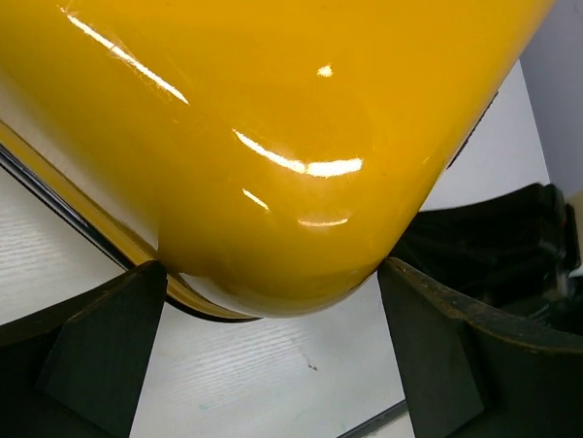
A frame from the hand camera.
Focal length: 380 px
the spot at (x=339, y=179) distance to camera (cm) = 13.2
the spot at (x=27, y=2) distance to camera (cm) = 10.3
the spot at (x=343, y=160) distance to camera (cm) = 13.4
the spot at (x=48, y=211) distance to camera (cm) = 26.2
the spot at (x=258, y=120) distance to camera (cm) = 12.4
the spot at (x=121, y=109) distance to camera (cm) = 11.2
